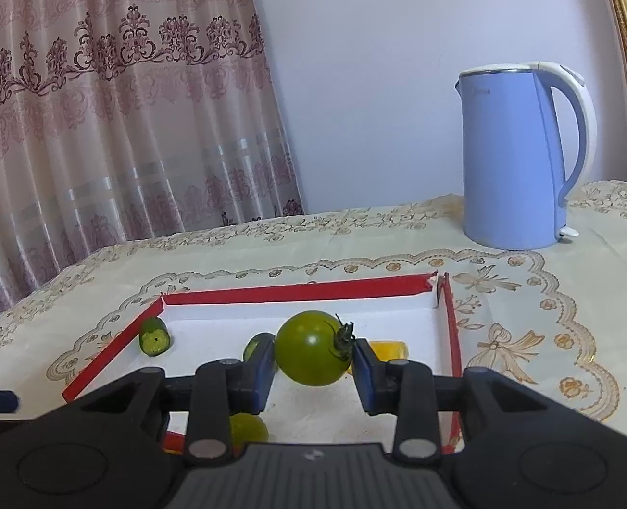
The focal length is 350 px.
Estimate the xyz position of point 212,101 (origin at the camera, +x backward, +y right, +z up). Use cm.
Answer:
(-121.4, -37.6, 57.2)

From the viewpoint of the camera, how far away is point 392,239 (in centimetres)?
51.8

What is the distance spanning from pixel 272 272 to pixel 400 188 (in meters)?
0.85

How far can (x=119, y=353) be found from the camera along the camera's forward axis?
0.33 meters

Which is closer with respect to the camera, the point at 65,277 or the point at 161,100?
the point at 65,277

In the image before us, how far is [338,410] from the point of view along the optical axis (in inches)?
9.41

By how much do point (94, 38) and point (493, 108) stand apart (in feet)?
3.76

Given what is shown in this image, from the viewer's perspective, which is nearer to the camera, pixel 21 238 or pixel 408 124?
pixel 21 238

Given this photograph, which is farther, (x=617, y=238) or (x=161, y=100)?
(x=161, y=100)

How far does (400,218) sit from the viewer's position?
0.59m

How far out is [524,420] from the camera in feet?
0.19

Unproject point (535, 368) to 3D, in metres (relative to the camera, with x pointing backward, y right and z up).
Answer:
(-0.222, 0.167, -0.085)

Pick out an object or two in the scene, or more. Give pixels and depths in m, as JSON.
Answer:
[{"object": "green tomato", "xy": [312, 355], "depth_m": 0.131}, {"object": "red tray", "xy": [454, 339], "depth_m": 0.240}]

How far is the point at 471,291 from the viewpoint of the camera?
1.123ft

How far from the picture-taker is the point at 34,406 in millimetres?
276

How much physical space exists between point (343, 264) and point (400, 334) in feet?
0.59

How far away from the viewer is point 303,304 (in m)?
0.36

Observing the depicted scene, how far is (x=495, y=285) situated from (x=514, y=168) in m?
0.15
